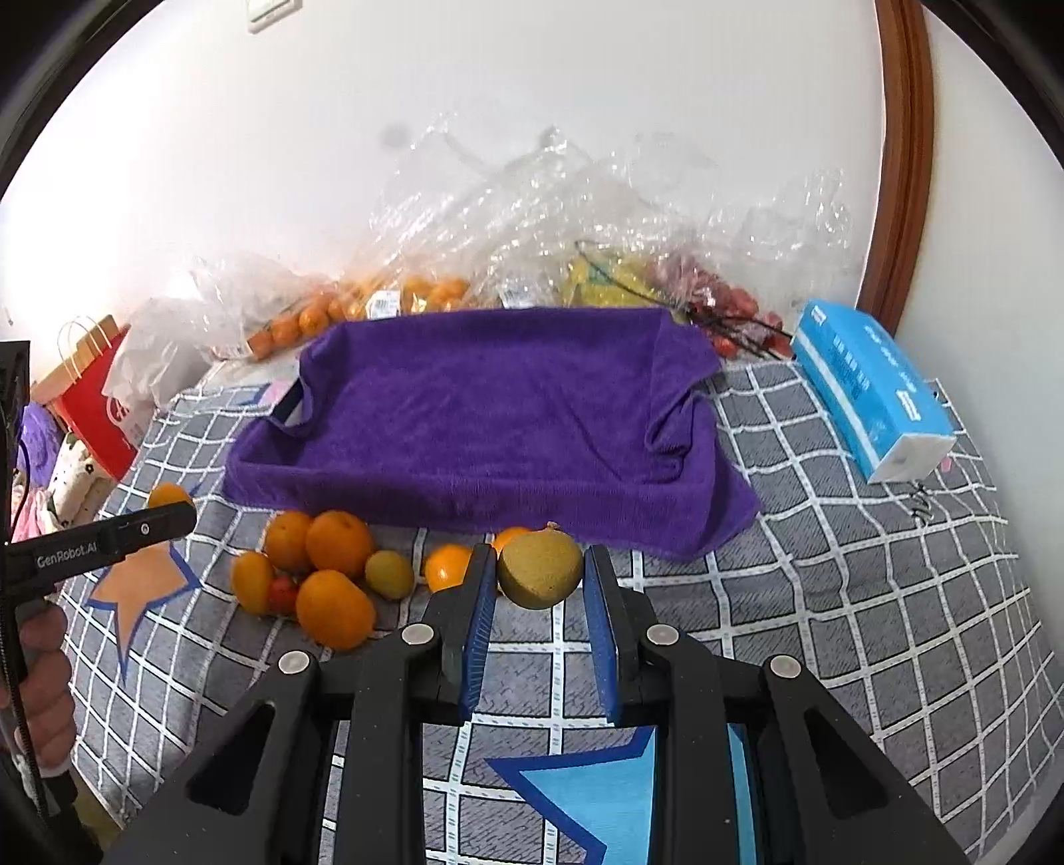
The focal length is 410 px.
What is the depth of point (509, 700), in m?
0.169
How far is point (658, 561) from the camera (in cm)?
21.2
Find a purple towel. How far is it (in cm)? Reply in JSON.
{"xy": [493, 420], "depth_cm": 30.3}
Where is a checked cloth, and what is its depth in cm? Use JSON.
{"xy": [865, 573], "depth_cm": 17.6}
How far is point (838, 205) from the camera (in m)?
0.289
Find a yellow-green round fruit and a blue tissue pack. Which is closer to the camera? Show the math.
Yellow-green round fruit: at (540, 567), depth ≈ 11.4 cm
Blue tissue pack: at (865, 386), depth ≈ 22.0 cm
Comparison: 11.4 < 22.0
Closer to the camera: yellow-green round fruit
